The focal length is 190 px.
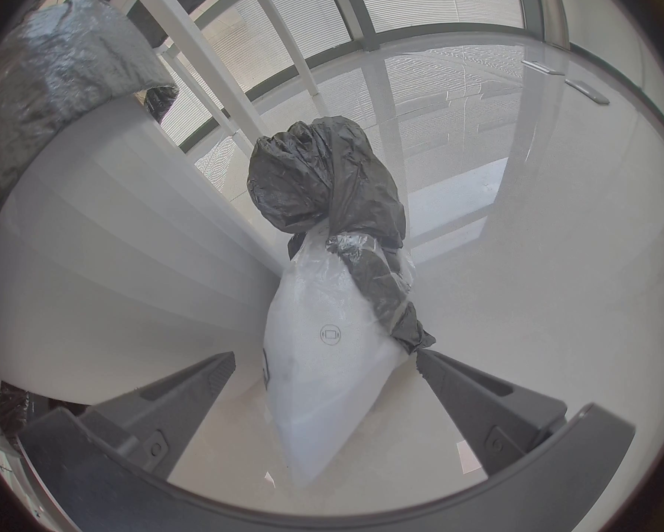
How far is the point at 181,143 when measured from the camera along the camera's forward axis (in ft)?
2.642

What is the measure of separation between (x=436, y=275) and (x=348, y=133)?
113mm

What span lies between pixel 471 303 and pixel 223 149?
724 millimetres

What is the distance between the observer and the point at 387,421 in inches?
4.10

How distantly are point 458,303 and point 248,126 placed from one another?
318 millimetres

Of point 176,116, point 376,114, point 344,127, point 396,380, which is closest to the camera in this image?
point 344,127

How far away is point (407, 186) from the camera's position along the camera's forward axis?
0.179 m

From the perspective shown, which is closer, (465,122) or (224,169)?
(465,122)

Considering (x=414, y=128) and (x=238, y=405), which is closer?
(x=238, y=405)

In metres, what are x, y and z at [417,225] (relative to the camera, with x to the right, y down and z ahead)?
(0.075, -0.034, 0.157)

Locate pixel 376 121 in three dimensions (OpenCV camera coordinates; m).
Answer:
(0.074, -0.228, 0.256)

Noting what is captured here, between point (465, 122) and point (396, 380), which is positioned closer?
point (396, 380)

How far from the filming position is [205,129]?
77.1 cm

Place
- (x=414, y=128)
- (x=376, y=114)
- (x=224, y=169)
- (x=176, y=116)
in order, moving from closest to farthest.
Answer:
(x=414, y=128) < (x=376, y=114) < (x=224, y=169) < (x=176, y=116)

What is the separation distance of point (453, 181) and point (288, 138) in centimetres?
16.0

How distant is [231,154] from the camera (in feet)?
1.460

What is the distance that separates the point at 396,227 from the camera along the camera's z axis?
9.6 centimetres

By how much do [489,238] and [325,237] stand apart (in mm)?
133

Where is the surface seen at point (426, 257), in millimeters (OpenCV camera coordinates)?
(75, -7, 143)

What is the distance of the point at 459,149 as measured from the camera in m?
0.174

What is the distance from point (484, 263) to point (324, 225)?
122mm

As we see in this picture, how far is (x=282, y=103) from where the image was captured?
50.6cm

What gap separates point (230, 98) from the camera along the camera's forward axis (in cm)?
17.5
